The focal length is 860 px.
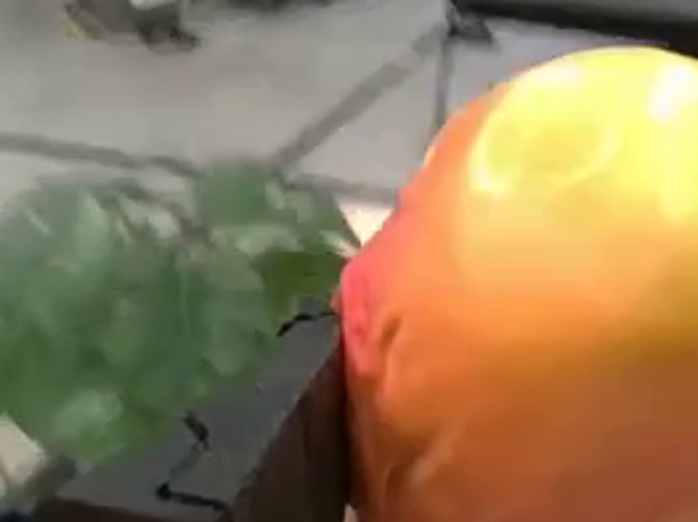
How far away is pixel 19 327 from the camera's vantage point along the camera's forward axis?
33.9 centimetres

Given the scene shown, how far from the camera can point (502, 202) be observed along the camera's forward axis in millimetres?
76

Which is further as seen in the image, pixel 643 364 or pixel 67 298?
pixel 67 298

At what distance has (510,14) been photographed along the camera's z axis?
100.8cm

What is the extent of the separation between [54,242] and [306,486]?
0.300 metres

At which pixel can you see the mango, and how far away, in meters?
[601,337], 0.071 meters

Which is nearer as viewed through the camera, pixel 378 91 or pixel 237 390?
pixel 237 390

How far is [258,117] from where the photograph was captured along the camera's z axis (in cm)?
339.1

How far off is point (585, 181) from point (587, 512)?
3.1 centimetres

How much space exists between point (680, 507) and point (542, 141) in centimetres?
3.6

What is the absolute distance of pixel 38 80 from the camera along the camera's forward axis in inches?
155.44

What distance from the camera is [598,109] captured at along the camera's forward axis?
7.5 centimetres

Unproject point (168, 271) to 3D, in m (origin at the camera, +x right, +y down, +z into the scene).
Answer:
(-0.069, 0.003, 0.350)

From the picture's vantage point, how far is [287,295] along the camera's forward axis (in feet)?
1.178

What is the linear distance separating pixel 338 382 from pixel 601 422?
2.9cm

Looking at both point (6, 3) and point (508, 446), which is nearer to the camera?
point (508, 446)

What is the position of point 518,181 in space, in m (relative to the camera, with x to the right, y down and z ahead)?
(0.015, -0.007, 0.075)

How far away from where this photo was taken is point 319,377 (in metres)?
0.087
